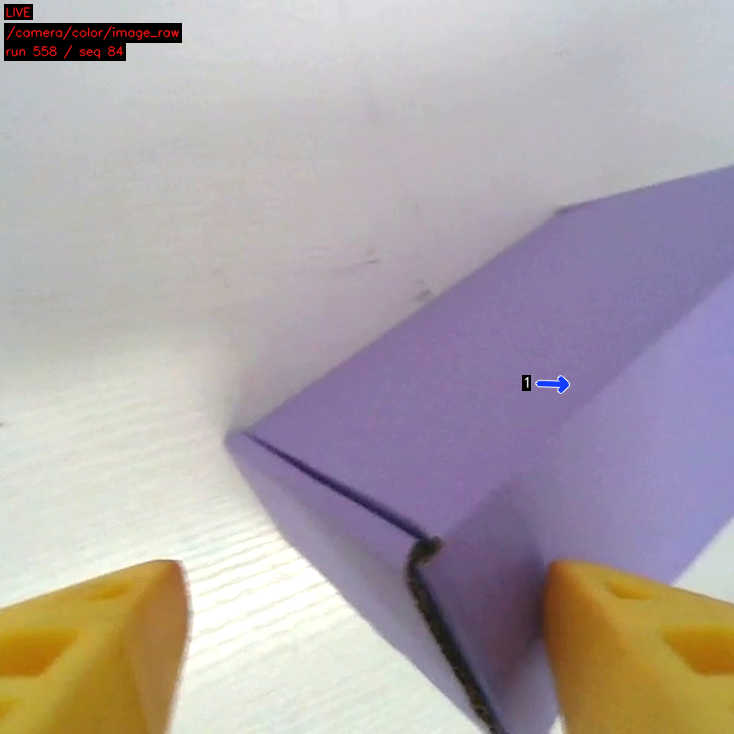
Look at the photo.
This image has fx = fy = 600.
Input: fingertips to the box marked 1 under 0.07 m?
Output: Yes
